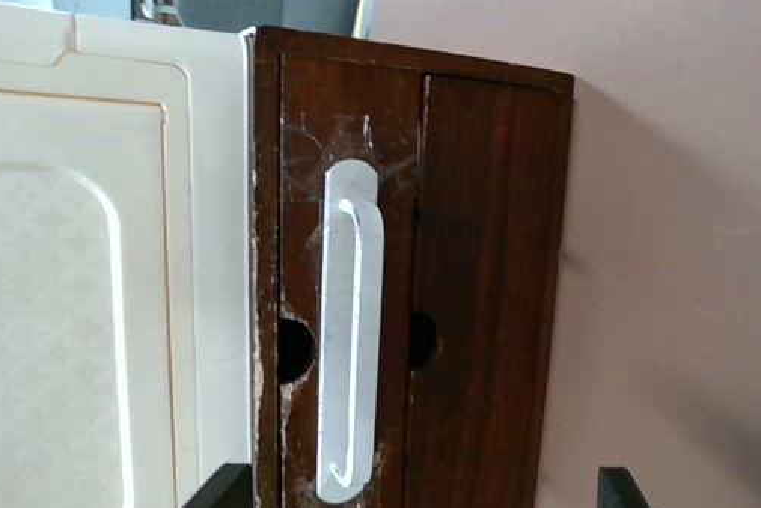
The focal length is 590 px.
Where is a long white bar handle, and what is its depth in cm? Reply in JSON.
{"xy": [354, 235], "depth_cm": 32.2}
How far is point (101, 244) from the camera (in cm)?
27.9
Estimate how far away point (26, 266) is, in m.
0.266
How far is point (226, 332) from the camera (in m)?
0.315
